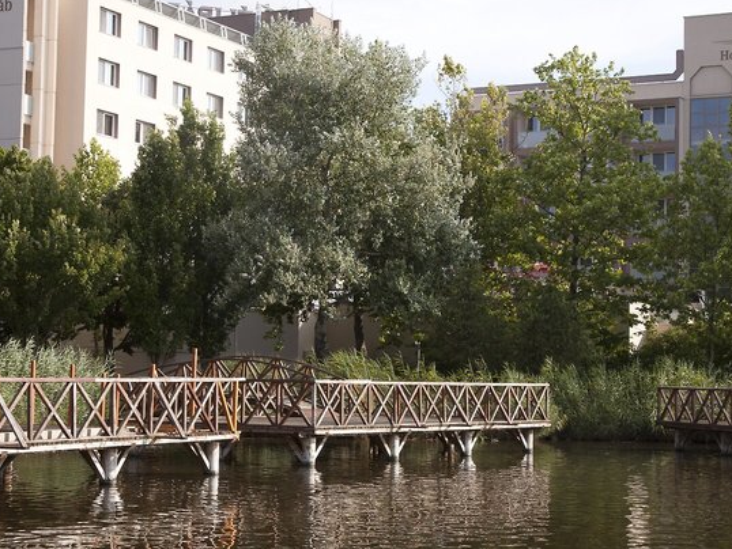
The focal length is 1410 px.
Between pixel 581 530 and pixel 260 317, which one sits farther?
pixel 260 317

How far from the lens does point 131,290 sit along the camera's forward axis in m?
44.0

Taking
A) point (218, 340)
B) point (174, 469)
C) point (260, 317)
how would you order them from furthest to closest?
1. point (260, 317)
2. point (218, 340)
3. point (174, 469)

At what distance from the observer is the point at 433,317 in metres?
46.4

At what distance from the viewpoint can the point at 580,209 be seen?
48892 mm

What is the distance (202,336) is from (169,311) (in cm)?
178

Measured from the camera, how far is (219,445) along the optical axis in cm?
2869

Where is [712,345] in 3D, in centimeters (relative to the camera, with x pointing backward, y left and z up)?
(-4654, -1137, -234)

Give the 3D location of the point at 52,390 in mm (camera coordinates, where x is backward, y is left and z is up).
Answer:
(-31011, 6896, -2557)

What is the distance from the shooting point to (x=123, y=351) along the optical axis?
5046 centimetres

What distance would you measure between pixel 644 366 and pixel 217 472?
23901 millimetres

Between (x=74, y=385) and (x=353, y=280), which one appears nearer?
(x=74, y=385)

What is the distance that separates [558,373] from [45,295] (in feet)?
50.3

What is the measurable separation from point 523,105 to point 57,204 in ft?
63.8

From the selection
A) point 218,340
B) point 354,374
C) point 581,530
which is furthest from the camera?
point 218,340

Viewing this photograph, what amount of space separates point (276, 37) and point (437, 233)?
8.28 metres

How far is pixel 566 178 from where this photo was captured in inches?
1972

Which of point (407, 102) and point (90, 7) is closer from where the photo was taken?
point (407, 102)

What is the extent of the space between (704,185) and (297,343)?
55.1ft

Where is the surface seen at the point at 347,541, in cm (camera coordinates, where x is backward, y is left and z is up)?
(-1886, 25, -355)

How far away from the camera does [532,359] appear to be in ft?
146

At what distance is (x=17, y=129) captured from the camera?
62276mm

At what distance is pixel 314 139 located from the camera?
44.4 metres
